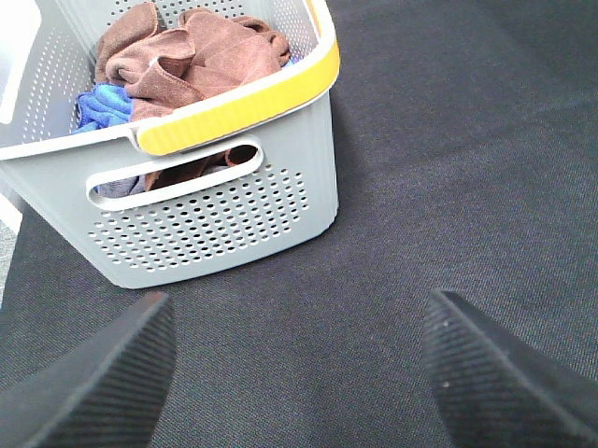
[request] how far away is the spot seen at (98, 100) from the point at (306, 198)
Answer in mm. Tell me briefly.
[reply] Looks like 257 millimetres.
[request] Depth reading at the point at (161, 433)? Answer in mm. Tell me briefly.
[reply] The depth is 350 millimetres.
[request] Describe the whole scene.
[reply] A light grey perforated plastic basket filled with crumpled brown and blue fabric sits on a dark woven surface. A yellow strip runs along part of its rim. Two blurry dark gripper fingers show at the bottom of the view.
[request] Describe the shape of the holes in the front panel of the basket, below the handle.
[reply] The holes are small and round.
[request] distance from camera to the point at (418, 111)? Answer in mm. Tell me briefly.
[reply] I'd estimate 532 millimetres.
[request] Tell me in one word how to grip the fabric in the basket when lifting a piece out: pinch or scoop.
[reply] Pinch
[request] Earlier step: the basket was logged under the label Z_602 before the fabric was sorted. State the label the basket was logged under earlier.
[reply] It was Z_602.
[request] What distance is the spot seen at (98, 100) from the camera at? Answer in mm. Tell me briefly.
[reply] 485 millimetres or so.
